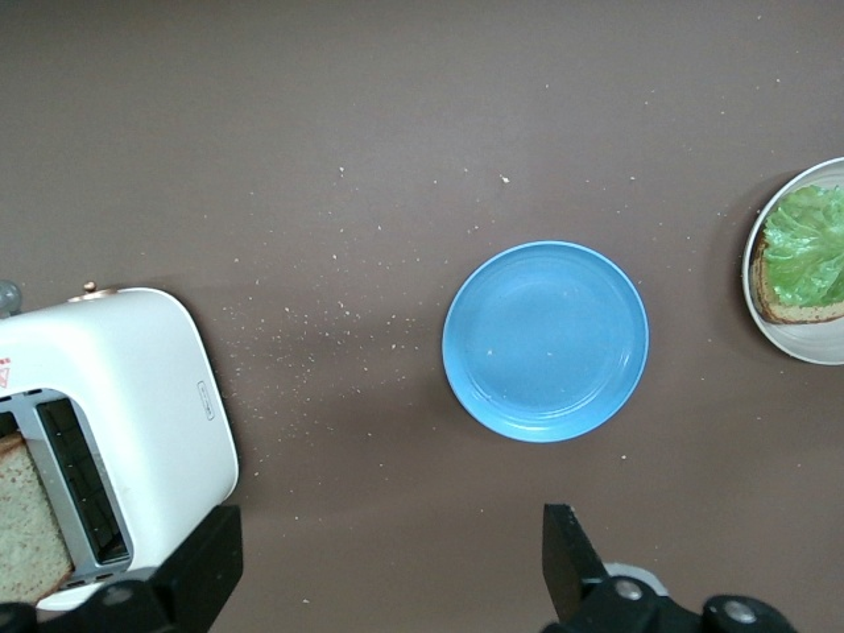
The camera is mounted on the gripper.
1. In the hand cam, gripper up or down to aim squarely at the blue plate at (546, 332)?
up
2. In the hand cam, gripper up or down to aim squarely at the bread slice at (36, 563)?
down
3. Which direction, left or right, aligns the end effector with the toaster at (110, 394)?
left
4. How far does the camera sit from the bread slice at (36, 563) in cm?
34.9
